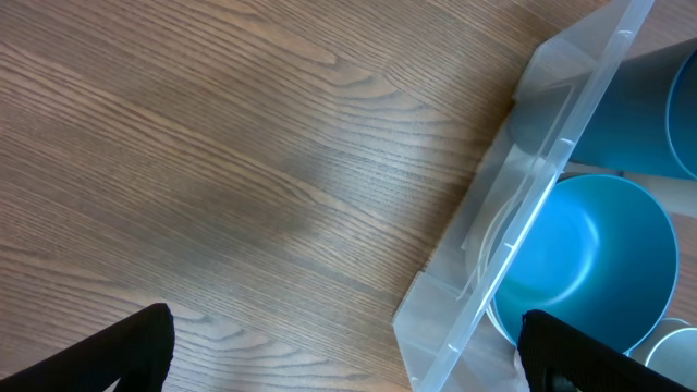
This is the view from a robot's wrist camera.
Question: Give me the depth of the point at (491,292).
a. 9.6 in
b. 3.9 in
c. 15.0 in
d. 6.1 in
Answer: a. 9.6 in

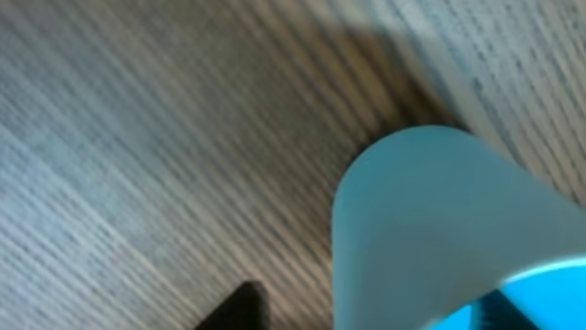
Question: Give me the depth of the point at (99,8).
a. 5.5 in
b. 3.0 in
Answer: a. 5.5 in

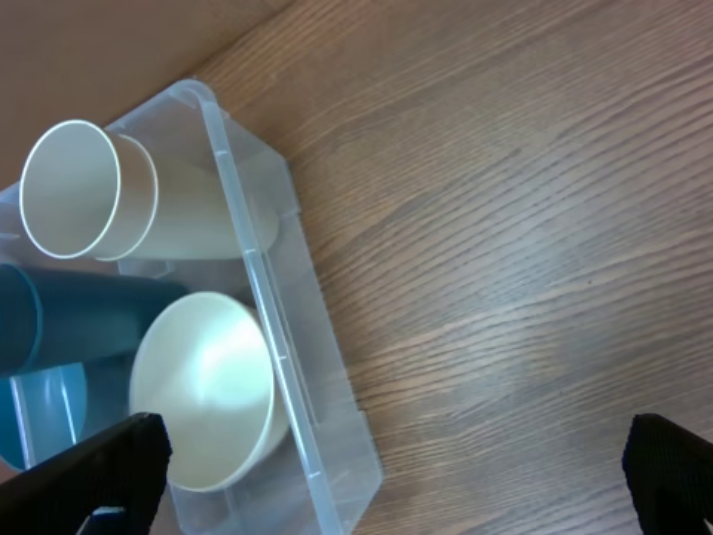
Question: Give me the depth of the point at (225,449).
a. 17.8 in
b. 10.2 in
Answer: a. 17.8 in

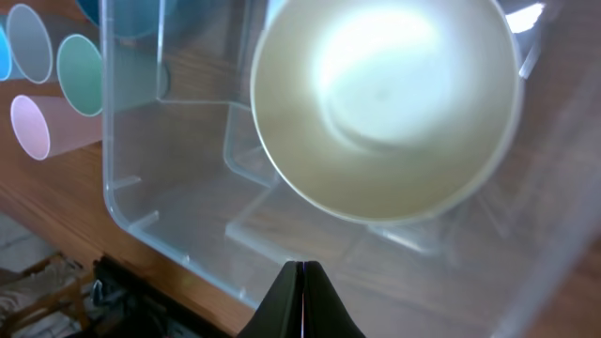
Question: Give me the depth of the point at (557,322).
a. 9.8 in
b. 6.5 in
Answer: a. 9.8 in

